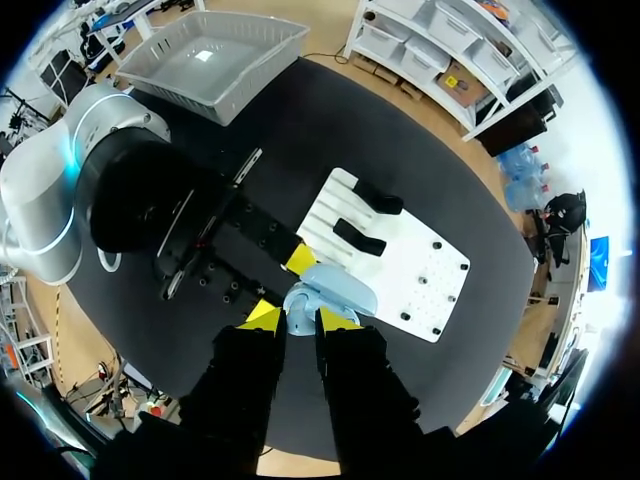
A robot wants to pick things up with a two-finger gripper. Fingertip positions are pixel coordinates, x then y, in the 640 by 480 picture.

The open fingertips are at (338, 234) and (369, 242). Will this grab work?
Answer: No

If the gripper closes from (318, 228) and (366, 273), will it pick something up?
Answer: No

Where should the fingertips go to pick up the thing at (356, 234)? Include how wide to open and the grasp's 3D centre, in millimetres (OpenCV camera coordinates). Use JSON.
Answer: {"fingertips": [[346, 252], [361, 224]], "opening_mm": 42, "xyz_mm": [60, 7, 269]}

